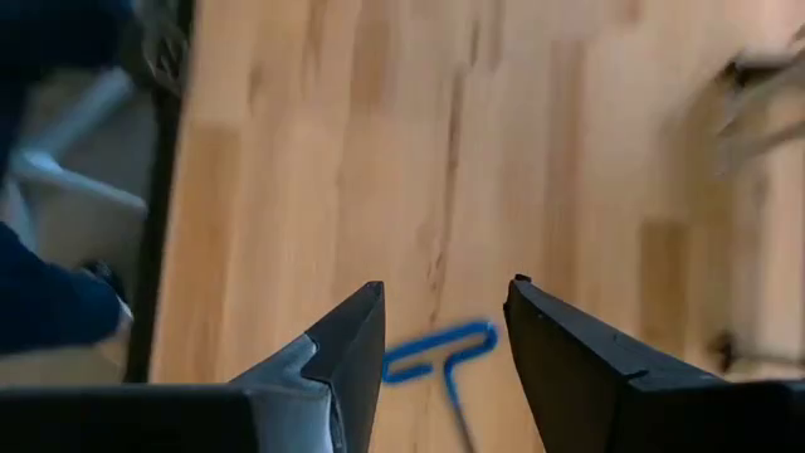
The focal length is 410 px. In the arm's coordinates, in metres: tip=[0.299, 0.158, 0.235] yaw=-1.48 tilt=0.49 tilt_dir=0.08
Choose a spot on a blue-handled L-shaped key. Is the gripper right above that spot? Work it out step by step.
Blue-handled L-shaped key: at (433, 359)
Spot straight below the gripper: (421, 285)
Error right in the image ~ 0.009 m
Error up in the image ~ -0.061 m
Image right, in the arm's axes = (cos(yaw), sin(yaw)) = (cos(-1.48), sin(-1.48)) = (0.091, -0.996)
Image up, in the arm's axes = (-sin(yaw), cos(yaw)) = (0.996, 0.091)
Move = error right * image right + error up * image up = 0.009 * (0.091, -0.996) + (-0.061) * (0.996, 0.091) = (-0.060, -0.015) m
Target = tip + move = (0.299, 0.158) + (-0.060, -0.015) = (0.239, 0.143) m
Distance to move = sqrt((-0.060)**2 + (-0.015)**2) = 0.062 m
Lined up (within 0.02 m)? 0.062 >= 0.02, so no
